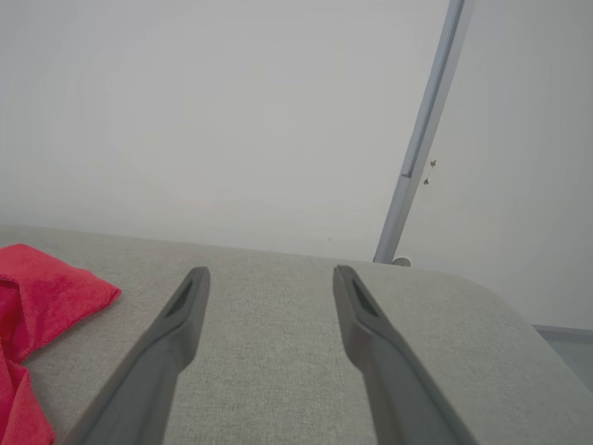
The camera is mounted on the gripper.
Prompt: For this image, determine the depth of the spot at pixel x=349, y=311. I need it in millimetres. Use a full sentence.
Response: From where the picture was taken, the spot at pixel x=349, y=311 is about 89 millimeters away.

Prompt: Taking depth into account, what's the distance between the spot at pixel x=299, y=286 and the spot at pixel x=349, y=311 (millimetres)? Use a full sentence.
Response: The 3D distance between the spot at pixel x=299, y=286 and the spot at pixel x=349, y=311 comes to 304 millimeters.

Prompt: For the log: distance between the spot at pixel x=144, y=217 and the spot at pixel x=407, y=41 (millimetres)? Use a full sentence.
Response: In the real scene, the spot at pixel x=144, y=217 and the spot at pixel x=407, y=41 are separated by 570 millimeters, point to point.

